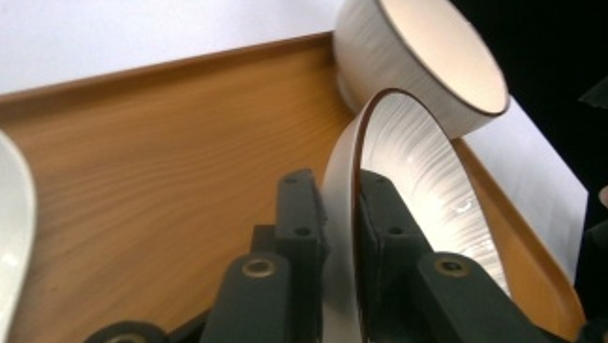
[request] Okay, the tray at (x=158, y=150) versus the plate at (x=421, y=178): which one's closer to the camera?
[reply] The tray
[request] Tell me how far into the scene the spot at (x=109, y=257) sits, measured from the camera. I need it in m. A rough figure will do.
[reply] 0.13 m
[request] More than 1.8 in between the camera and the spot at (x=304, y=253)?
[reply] Yep
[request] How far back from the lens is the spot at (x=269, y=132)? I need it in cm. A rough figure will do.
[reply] 20 cm
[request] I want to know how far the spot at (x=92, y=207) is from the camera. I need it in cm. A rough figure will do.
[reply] 13 cm
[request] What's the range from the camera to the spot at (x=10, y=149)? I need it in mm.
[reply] 109 mm
